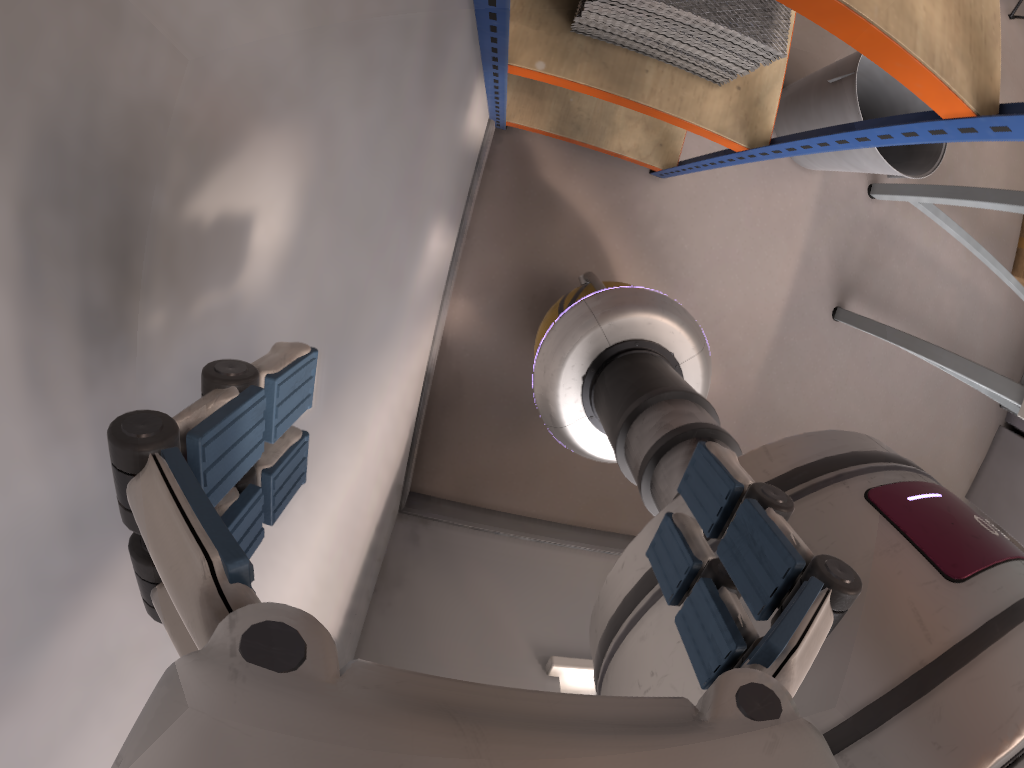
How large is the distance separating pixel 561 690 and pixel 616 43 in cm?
121.7

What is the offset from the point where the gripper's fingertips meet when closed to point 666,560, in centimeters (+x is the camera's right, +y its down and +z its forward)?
(5.5, 3.2, -0.4)

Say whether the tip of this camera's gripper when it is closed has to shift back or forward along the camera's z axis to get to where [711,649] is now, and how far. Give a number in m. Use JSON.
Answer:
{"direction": "back", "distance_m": 0.042}

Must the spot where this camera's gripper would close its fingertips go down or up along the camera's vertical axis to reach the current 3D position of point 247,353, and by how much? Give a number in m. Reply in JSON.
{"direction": "up", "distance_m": 0.038}

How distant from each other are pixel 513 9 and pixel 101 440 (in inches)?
27.81

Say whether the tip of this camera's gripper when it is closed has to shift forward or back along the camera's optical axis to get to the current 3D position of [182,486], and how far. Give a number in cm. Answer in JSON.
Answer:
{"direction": "back", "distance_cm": 8.5}

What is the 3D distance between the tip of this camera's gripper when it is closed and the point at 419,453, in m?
1.239

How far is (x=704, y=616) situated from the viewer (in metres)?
0.113

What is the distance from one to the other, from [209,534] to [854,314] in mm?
1494

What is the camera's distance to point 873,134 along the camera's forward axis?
34.5cm

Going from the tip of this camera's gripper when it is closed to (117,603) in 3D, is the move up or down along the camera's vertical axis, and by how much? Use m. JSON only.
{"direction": "down", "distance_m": 0.042}

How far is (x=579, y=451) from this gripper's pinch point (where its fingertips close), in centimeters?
79.7

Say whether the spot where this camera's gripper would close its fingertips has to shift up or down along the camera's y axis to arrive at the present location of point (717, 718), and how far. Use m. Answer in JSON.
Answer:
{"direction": "down", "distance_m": 0.017}

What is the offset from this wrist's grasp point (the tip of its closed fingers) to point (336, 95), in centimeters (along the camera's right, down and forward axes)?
(-7.7, -15.8, 3.7)

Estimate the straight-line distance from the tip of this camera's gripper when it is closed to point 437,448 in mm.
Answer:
1222

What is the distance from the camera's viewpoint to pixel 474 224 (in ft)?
3.722

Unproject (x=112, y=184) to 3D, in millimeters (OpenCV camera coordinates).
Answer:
(-91, -45, 75)

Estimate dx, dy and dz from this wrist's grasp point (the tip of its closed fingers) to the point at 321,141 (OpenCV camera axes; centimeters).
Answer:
(-8.3, -13.6, 4.1)

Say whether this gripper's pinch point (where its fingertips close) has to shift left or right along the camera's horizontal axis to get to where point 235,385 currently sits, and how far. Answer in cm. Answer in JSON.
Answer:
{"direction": "left", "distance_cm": 5.9}

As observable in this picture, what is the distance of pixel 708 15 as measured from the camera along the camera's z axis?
1.285 feet
